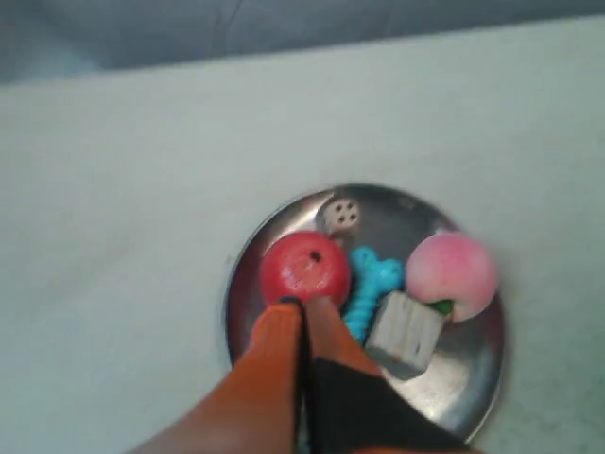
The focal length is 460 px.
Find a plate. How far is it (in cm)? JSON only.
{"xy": [463, 370], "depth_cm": 43.1}
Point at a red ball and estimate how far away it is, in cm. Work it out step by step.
Position in the image: (304, 268)
Opposite edges: (260, 266), (350, 268)
Size in pixels = sqrt((350 - 260)^2 + (268 - 266)^2) = 90 px
Real size: about 7.9 cm
Distance from the camera = focal length * real size / size in pixels = 460 * 7.9 / 90 = 40.4 cm
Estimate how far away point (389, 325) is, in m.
0.395
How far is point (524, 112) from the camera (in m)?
0.590
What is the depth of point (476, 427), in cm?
39.9
